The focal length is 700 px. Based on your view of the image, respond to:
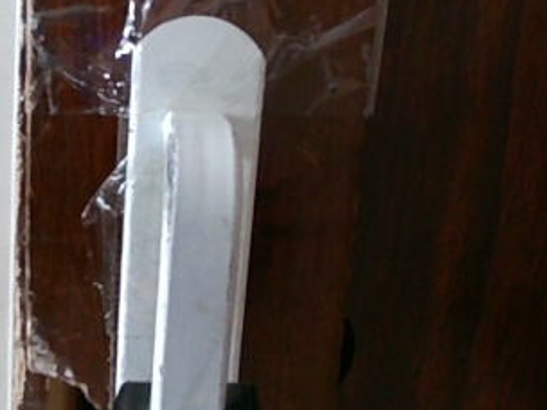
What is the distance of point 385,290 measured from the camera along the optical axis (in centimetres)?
24.6

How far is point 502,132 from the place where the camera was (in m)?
0.237

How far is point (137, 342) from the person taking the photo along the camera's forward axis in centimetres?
16.1

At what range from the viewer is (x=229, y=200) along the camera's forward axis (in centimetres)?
13.4

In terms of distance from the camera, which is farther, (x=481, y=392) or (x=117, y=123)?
(x=481, y=392)

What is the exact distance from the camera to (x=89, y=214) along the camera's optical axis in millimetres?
164

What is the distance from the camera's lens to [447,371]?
259 mm

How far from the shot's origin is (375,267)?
243 millimetres

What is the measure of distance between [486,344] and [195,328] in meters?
0.155

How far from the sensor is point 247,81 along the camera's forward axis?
0.503 ft

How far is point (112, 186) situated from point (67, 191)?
0.035ft

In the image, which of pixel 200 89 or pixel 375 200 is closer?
pixel 200 89

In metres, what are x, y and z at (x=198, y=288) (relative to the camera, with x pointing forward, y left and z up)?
(0.135, 0.015, -0.016)

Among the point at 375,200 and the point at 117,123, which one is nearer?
the point at 117,123

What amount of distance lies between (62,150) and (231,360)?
0.062 metres

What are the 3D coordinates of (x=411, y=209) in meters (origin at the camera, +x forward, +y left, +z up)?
(0.239, -0.046, -0.001)

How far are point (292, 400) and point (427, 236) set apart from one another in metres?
0.086
